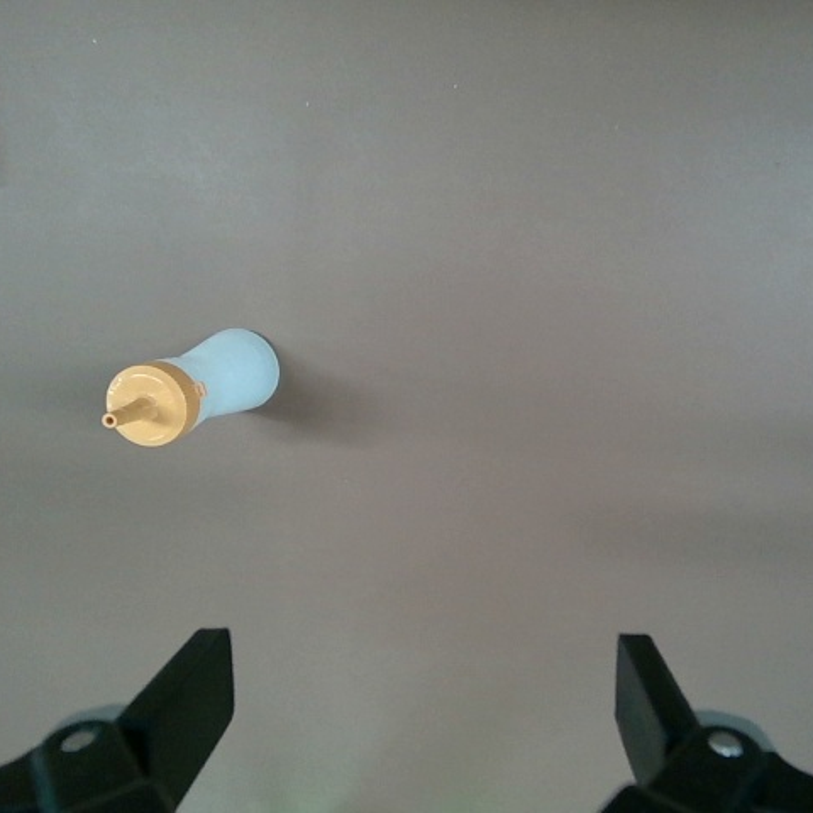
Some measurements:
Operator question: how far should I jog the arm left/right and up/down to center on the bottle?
Translate 18 cm left and 4 cm up.
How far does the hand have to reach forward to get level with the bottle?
Still 25 cm.
